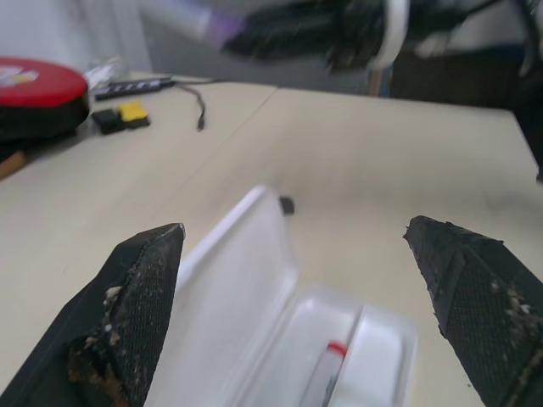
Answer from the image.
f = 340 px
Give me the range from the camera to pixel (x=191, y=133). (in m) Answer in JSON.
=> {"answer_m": 0.51}
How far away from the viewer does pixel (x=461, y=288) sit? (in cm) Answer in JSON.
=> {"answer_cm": 8}
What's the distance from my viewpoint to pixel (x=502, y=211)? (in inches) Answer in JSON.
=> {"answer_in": 14}
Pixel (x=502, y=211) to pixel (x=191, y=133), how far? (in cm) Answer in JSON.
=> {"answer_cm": 42}
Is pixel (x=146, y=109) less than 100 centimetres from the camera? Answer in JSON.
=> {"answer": true}
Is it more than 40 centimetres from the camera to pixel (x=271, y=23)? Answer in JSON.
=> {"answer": false}
